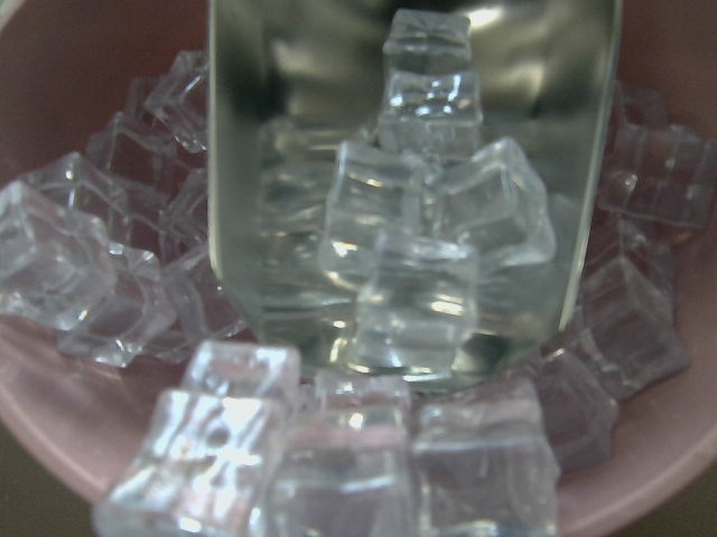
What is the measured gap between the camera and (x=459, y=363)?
11.8 cm

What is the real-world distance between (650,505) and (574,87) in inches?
4.56

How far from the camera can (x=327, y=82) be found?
15.6 centimetres

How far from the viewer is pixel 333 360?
0.381ft

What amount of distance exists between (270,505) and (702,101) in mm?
157

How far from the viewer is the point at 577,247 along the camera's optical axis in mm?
135

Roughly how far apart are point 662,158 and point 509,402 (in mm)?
98

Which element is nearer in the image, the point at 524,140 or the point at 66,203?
the point at 66,203

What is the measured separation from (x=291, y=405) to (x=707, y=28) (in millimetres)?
152

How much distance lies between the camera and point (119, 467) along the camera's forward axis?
10.1cm

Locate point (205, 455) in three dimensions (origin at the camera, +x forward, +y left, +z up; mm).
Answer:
(78, 23, -28)

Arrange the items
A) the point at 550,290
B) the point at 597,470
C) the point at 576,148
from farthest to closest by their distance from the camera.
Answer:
the point at 576,148 > the point at 550,290 > the point at 597,470

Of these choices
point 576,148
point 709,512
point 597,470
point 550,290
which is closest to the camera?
point 597,470

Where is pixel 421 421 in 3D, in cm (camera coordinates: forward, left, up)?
(8.7, -1.1, -2.5)

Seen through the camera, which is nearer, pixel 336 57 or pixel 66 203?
pixel 66 203

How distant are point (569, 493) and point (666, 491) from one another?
0.054 feet

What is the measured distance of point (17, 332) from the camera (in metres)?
0.119

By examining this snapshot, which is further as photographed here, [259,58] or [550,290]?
[259,58]

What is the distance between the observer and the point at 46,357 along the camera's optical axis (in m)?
0.119

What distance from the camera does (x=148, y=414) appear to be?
12.0 centimetres

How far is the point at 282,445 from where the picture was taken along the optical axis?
0.080 meters

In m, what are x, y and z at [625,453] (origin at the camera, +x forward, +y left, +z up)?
(0.102, -0.053, -0.036)
